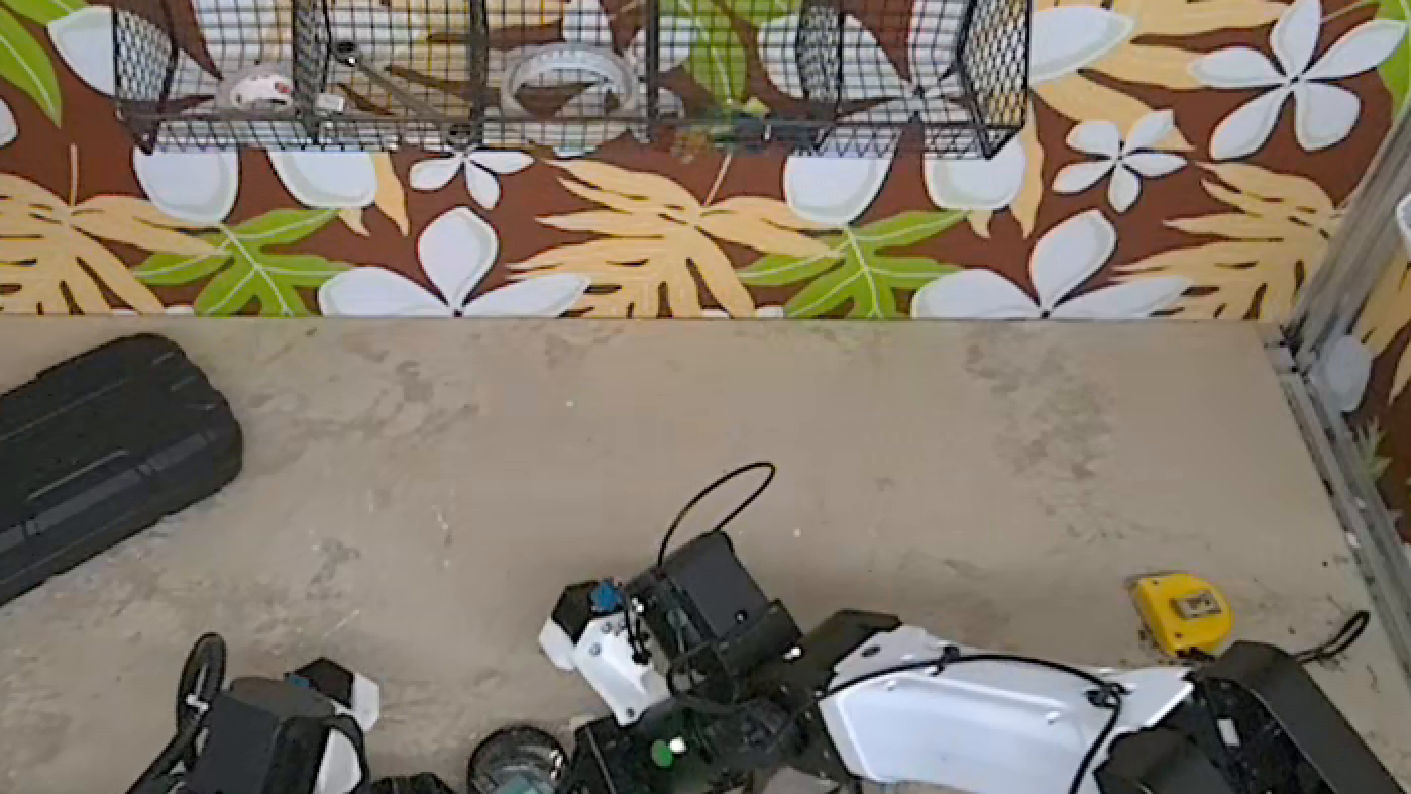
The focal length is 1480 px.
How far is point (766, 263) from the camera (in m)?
1.232
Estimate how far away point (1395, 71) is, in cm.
107.6
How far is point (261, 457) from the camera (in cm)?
115.3
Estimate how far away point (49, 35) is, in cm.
105.6
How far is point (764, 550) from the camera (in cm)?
109.4
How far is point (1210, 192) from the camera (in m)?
1.173
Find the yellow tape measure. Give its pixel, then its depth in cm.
(1189, 615), 103.7 cm
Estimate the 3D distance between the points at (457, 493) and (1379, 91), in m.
0.746
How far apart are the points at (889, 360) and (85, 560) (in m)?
0.658
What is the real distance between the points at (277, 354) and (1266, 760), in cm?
84.9
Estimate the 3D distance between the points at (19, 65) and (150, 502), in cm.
33.1
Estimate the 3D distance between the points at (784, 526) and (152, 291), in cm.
56.0
